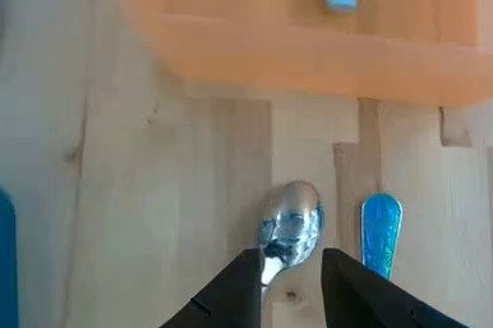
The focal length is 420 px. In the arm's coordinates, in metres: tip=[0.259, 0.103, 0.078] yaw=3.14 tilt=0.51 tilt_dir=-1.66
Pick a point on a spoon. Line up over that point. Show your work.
Spoon: at (290, 230)
Spot straight below the gripper: (276, 267)
Gap right in the picture ≈ 0.007 m
Gap up in the picture ≈ 0.017 m
Picture right, in the arm's axes = (cos(yaw), sin(yaw)) = (cos(3.14), sin(3.14)) = (-1.000, 0.002)
Picture up, in the arm's axes = (-sin(yaw), cos(yaw)) = (-0.002, -1.000)
Move = gap right × picture right + gap up × picture up = 0.007 × (-1.000, 0.002) + 0.017 × (-0.002, -1.000) = (-0.007, -0.017) m
Goal = tip + move = (0.259, 0.103) + (-0.007, -0.017) = (0.252, 0.086) m
Distance to move = √((-0.007)² + (-0.017)²) = 0.018 m
Lined up to begin with (within 0.02 m)? 0.018 < 0.02, so yes
